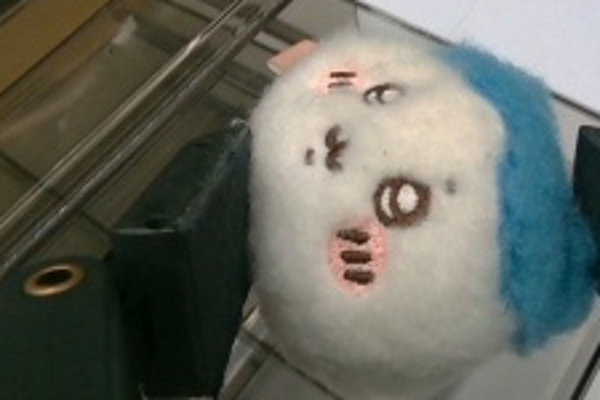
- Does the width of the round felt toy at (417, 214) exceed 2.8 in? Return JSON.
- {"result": false}
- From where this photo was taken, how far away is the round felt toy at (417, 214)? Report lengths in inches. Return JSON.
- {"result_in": 3.5}
